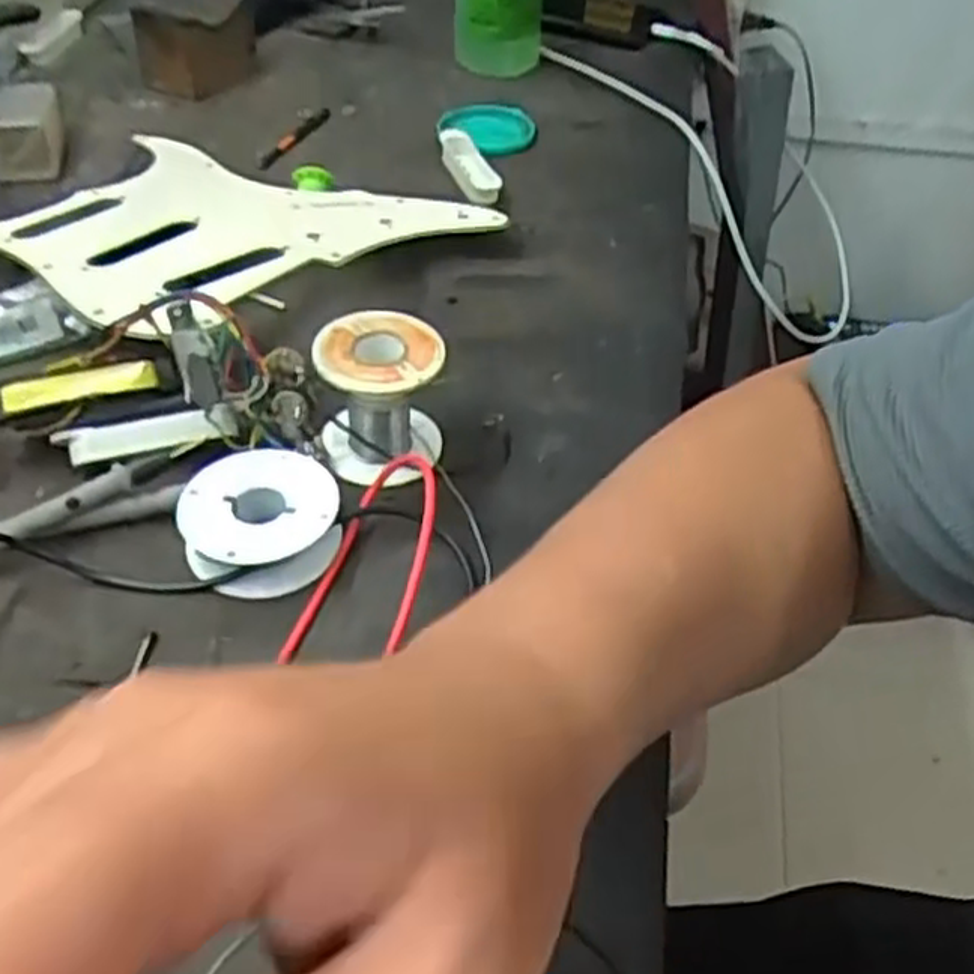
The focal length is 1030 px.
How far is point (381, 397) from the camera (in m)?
0.419
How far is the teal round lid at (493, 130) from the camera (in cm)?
69.5
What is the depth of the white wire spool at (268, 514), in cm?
41.1
